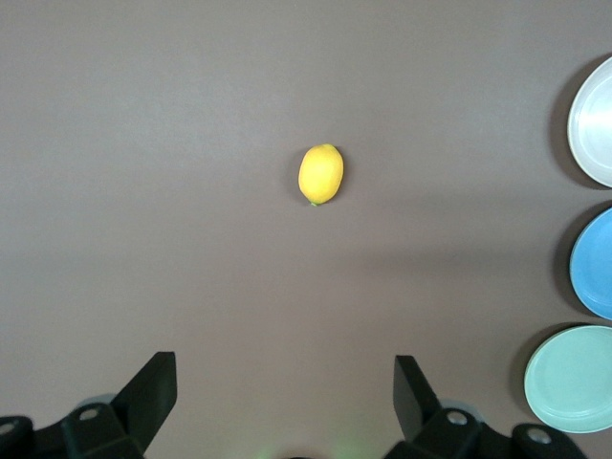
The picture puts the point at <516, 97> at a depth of 544 mm.
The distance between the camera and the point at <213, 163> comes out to 580 mm.
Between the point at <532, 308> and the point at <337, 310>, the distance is 322 mm.
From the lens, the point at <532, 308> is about 607 mm away.
